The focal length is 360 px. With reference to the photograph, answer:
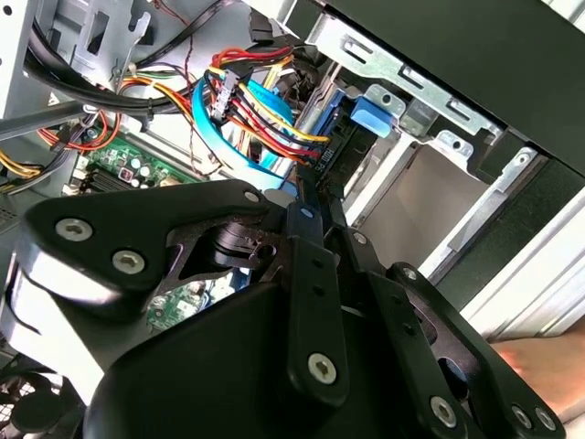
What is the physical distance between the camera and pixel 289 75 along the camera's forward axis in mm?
276

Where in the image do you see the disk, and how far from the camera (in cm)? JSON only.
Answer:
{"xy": [335, 136], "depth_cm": 16.2}

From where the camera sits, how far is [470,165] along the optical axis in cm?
15.5

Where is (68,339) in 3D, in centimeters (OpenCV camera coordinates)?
(-4.0, 2.2, 6.5)

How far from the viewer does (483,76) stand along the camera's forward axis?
13.0 cm

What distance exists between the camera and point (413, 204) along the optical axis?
0.862 feet

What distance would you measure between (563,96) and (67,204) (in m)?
0.163

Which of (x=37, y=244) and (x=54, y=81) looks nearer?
(x=37, y=244)

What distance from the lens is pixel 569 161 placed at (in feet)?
0.462

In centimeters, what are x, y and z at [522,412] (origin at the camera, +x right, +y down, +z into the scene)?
(5.3, 4.5, 8.2)

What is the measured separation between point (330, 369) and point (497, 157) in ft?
0.406

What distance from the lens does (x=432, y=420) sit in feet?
0.209

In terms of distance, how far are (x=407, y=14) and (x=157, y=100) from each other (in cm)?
19.0

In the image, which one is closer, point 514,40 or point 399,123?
point 514,40

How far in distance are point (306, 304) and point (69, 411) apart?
0.359 metres

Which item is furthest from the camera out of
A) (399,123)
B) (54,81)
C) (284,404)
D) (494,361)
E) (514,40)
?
(54,81)

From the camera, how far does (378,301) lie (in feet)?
0.297

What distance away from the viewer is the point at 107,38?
9.43 inches
